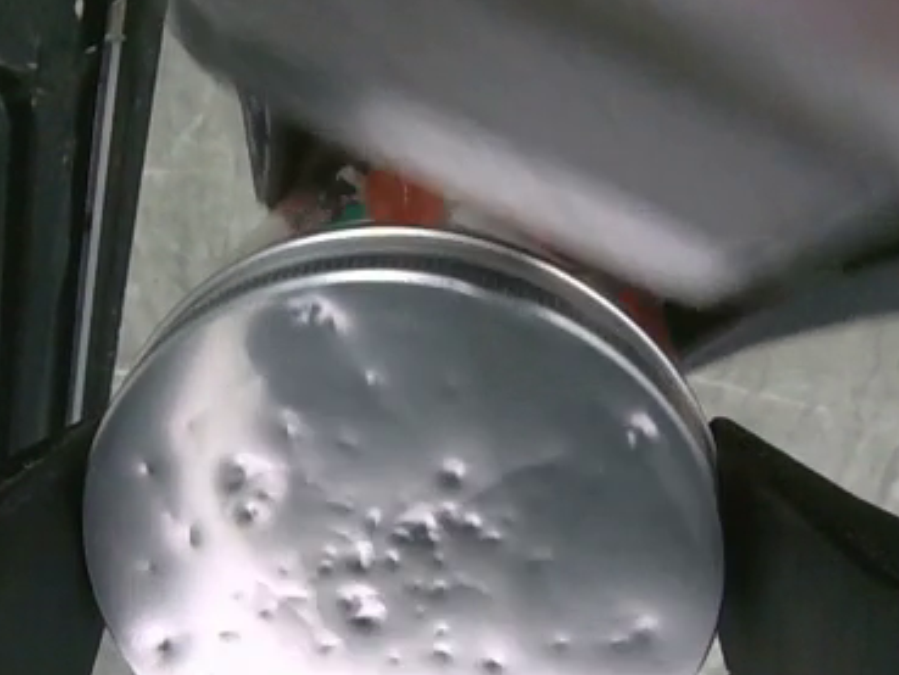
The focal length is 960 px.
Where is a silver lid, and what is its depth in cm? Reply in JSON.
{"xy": [400, 510], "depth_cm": 11.8}
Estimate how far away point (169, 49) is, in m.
0.20
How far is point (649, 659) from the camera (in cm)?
12.4
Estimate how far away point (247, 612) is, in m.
0.12
